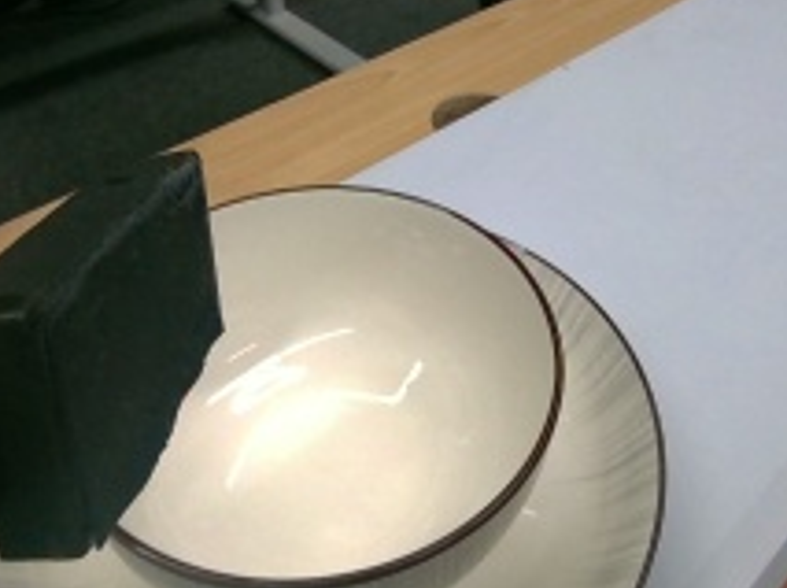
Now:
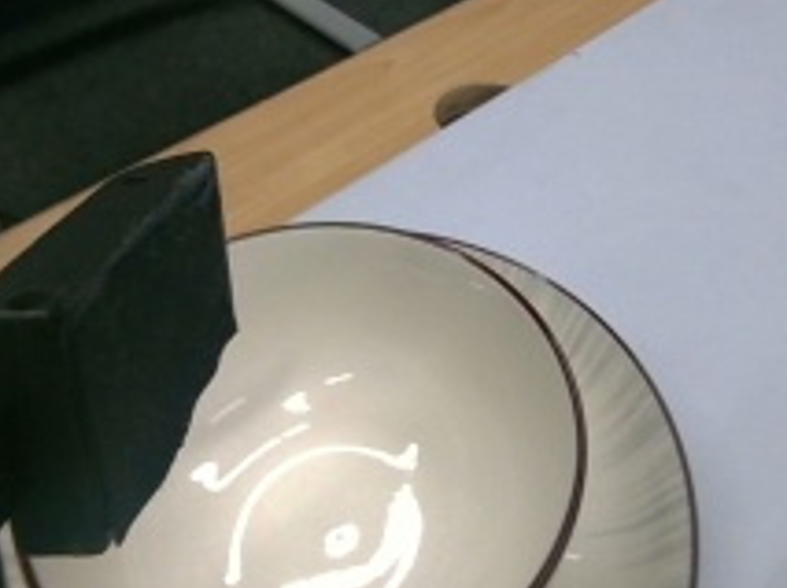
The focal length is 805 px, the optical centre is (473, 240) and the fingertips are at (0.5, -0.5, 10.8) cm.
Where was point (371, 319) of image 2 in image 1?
[367, 275]
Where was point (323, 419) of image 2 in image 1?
[321, 367]
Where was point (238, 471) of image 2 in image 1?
[244, 409]
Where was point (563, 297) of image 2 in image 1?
[549, 270]
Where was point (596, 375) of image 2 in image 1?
[578, 338]
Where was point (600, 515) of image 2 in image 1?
[579, 462]
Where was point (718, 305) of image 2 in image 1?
[696, 289]
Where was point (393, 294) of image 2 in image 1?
[389, 249]
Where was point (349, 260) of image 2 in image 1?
[349, 218]
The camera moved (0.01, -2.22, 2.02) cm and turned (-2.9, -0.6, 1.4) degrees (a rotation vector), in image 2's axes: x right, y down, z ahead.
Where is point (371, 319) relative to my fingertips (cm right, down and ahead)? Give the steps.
Same point in image 1: (367, 275)
Lens distortion: small
Without the rotation = (367, 275) rotated by (2.9, 0.6, -1.4) degrees = (376, 237)
Disparity in y = 237 − 319 = -82 px
Pixels from centre = 237 − 240 = -3 px
Depth = (focal length × move down − pixels from centre × move ahead) ÷ disparity = (805 × (-2.22) − (-3) × 2.02) ÷ (-82) = (-1787.1 − (-6.06)) ÷ (-82) = -1781.04 ÷ (-82) = 21.7 cm
Right of the camera = (x − centre x) × depth ÷ focal length = (371 − 473) × 21.7 ÷ 805 = -2.7 cm
Down from the camera = (y − centre y) × depth ÷ focal length = (319 − 240) × 21.7 ÷ 805 = 2.1 cm
From the fingertips = (right, down, depth) − fingertips = (-2.7, 2.1, 21.7) − (0.5, -0.5, 10.8) = (-3.2, 2.6, 10.9) cm
If I closed now, would that point be between the fingertips? no
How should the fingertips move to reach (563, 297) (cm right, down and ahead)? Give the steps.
Same point in image 1: (549, 270)
Lens distortion: small
Without the rotation = (549, 270) rotated by (2.9, 0.6, -1.4) degrees = (558, 227)
Disparity in y = 227 − 297 = -70 px
Pixels from centre = 227 − 240 = -13 px
Depth = (focal length × move down − pixels from centre × move ahead) ÷ disparity = (805 × (-2.22) − (-13) × 2.02) ÷ (-70) = (-1787.1 − (-26.26)) ÷ (-70) = -1760.84 ÷ (-70) = 25.2 cm
Right of the camera = (x − centre x) × depth ÷ focal length = (563 − 473) × 25.2 ÷ 805 = 2.8 cm
Down from the camera = (y − centre y) × depth ÷ focal length = (297 − 240) × 25.2 ÷ 805 = 1.8 cm
From the fingertips = (right, down, depth) − fingertips = (2.8, 1.8, 25.2) − (0.5, -0.5, 10.8) = (2.3, 2.3, 14.4) cm
If I closed now, would that point be between the fingertips? no
